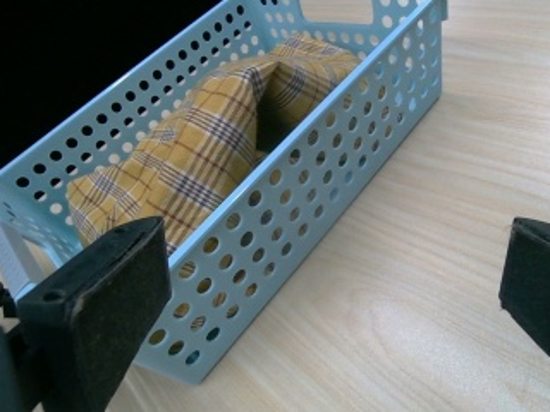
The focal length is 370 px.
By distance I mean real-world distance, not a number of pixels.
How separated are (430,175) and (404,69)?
6.9cm

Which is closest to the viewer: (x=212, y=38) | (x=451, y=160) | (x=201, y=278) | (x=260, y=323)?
(x=201, y=278)

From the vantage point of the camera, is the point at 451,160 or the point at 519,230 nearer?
the point at 519,230

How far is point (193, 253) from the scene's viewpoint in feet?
0.54

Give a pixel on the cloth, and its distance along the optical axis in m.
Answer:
(210, 146), 0.178 m

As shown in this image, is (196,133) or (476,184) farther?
(476,184)

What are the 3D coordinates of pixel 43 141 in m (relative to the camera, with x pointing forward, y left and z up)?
(0.292, 0.174, 0.049)

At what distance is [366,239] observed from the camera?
225 mm

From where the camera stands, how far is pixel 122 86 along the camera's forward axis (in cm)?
31.4

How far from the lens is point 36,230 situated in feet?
0.89

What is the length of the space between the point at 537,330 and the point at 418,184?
167 mm

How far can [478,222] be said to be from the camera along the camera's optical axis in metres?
0.20

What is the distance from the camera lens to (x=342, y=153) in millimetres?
219

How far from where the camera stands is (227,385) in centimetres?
20.1

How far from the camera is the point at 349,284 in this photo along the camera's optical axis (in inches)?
8.29

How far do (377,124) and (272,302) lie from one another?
0.13 m

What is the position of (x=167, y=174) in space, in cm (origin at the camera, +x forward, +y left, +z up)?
(17.9, 5.0, 1.5)

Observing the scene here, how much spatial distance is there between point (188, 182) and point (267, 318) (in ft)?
0.30
